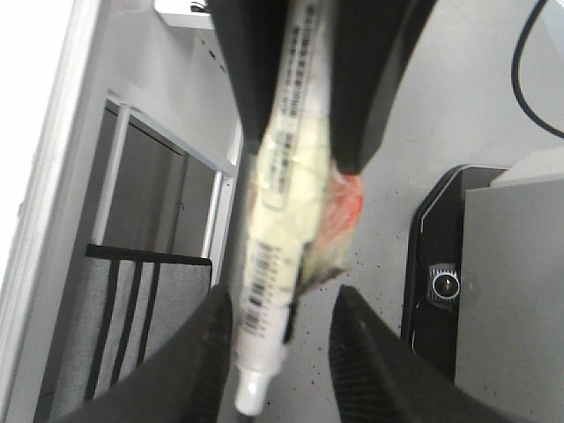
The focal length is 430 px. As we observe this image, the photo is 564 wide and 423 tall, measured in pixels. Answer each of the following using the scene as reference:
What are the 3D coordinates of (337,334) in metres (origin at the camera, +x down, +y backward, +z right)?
(0.036, -0.112, 0.014)

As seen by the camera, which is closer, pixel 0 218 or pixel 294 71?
pixel 294 71

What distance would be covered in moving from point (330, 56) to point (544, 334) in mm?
597

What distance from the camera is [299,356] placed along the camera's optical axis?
101.6 centimetres

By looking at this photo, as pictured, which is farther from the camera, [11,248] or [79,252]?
[79,252]

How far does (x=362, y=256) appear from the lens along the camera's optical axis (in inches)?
40.25

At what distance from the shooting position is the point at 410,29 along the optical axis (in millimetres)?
76

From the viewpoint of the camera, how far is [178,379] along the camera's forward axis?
77 millimetres

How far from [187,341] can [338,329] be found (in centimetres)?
4.2

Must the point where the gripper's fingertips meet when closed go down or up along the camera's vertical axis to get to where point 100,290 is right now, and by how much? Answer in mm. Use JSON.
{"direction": "down", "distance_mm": 55}

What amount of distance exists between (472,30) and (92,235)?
103.5 cm

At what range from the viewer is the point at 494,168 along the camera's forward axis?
2.930ft

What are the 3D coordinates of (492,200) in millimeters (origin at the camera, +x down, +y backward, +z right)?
(11, -732, 351)

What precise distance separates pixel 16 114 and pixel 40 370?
183 millimetres

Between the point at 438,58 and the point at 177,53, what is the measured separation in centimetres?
78.7

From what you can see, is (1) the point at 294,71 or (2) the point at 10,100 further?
(2) the point at 10,100

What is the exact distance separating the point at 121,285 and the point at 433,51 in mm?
957

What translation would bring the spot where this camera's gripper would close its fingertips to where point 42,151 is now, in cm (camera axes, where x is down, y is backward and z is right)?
(-6.1, -17.5, -15.9)

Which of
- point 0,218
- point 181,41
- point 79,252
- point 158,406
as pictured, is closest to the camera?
point 158,406

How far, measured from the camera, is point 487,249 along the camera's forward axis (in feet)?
2.366

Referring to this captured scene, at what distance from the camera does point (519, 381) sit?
0.581 meters

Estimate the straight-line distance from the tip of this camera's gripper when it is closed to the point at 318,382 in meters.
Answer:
0.970

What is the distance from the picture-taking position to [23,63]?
28.3 cm

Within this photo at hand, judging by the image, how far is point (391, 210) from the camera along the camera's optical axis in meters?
1.028

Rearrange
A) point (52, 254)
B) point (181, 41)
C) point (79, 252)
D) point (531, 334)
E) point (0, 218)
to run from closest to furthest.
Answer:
point (0, 218) < point (52, 254) < point (79, 252) < point (181, 41) < point (531, 334)

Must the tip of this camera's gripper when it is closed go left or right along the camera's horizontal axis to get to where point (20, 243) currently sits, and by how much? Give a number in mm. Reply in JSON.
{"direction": "left", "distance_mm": 168}

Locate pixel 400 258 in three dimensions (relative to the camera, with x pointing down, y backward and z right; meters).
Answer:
(0.149, -1.004, 0.272)
